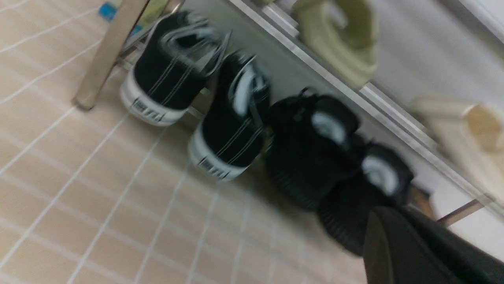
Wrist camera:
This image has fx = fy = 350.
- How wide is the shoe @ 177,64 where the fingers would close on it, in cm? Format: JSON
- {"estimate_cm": 7}
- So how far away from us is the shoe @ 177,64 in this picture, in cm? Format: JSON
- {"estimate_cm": 35}
